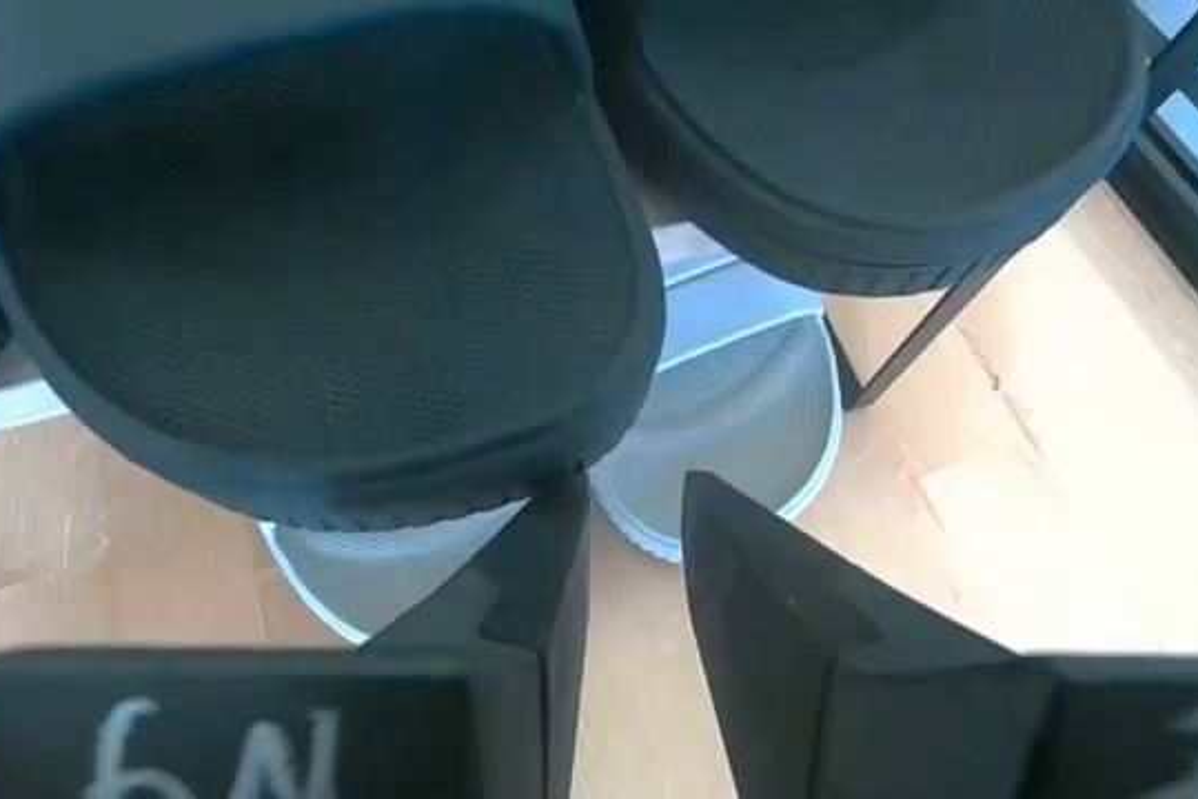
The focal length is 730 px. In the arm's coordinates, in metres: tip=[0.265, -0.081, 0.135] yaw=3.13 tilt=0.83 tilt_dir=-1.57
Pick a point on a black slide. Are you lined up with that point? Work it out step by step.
Black slide: at (293, 191)
Spot straight below the gripper: (611, 652)
Error right in the picture ≈ -0.043 m
Error up in the picture ≈ 0.030 m
Picture right, in the arm's axes = (cos(yaw), sin(yaw)) = (cos(3.13), sin(3.13)) = (-1.000, 0.012)
Picture up, in the arm's axes = (-sin(yaw), cos(yaw)) = (-0.012, -1.000)
Move = error right * picture right + error up * picture up = -0.043 * (-1.000, 0.012) + 0.030 * (-0.012, -1.000) = (0.043, -0.031) m
Goal = tip + move = (0.265, -0.081) + (0.043, -0.031) = (0.308, -0.112) m
Length of the move = sqrt(0.043^2 + (-0.031)^2) = 0.053 m
Lined up (within 0.02 m)? 0.053 >= 0.02, so no
